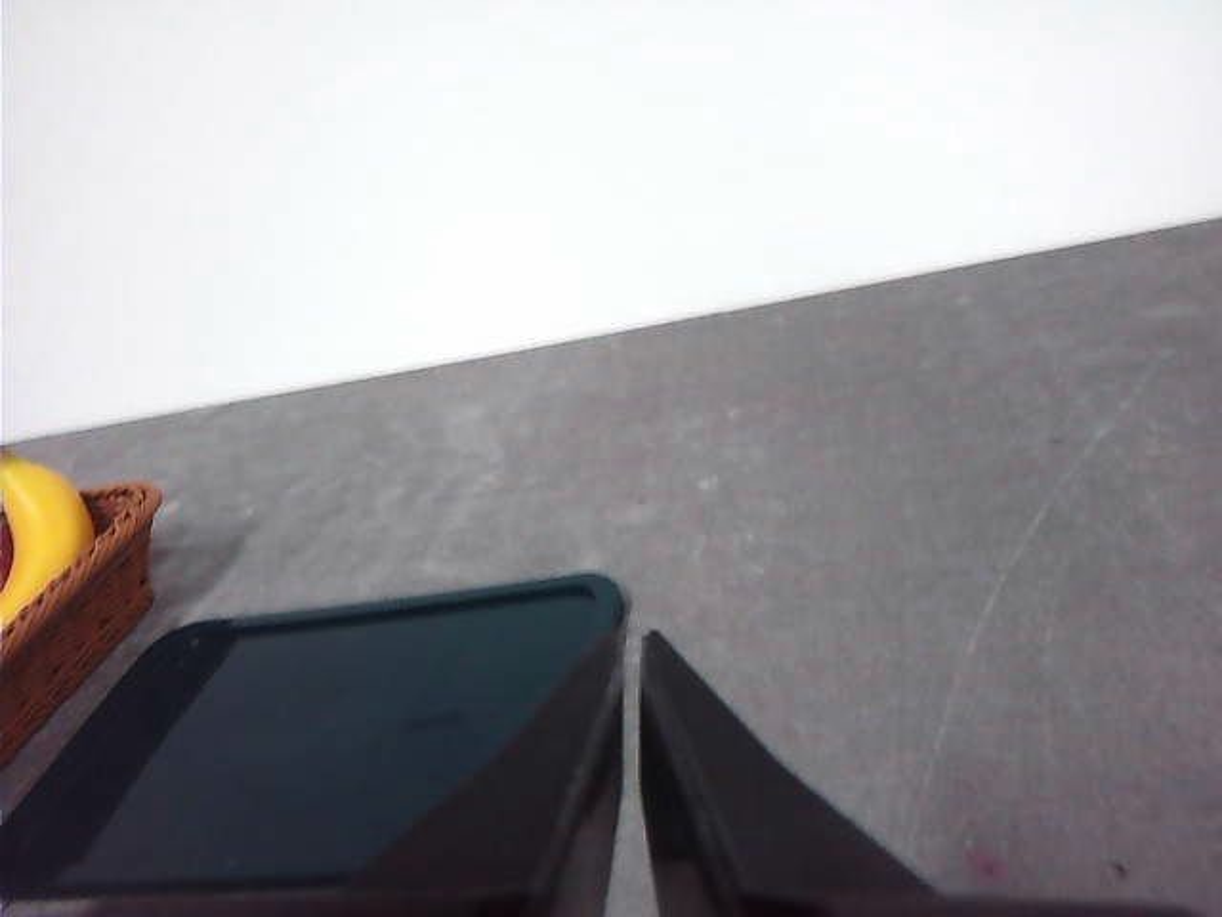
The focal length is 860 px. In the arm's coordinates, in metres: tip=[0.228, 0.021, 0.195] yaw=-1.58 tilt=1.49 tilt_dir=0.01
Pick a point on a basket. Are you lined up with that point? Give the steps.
Basket: pixel (86, 610)
Spot straight below the gripper: below the picture
Offset right in the picture ≈ -0.331 m
Offset up in the picture ≈ 0.281 m
Picture right, in the arm's axes = (cos(yaw), sin(yaw)) = (cos(-1.58), sin(-1.58)) = (-0.009, -1.000)
Picture up, in the arm's axes = (-sin(yaw), cos(yaw)) = (1.000, -0.009)
Move = offset right × picture right + offset up × picture up = -0.331 × (-0.009, -1.000) + 0.281 × (1.000, -0.009) = (0.284, 0.328) m
New position = tip + move = (0.228, 0.021) + (0.284, 0.328) = (0.512, 0.349) m
Length of the move = √(0.284² + 0.328²) = 0.434 m
Lined up (within 0.02 m)? 0.434 ≥ 0.02, so no
